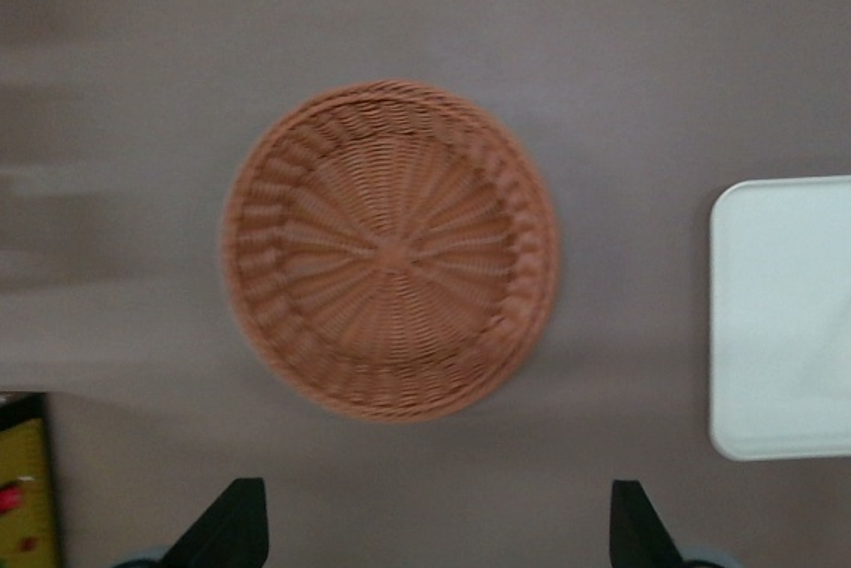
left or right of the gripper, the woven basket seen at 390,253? left
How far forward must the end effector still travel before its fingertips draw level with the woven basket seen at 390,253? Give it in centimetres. about 39.4 centimetres
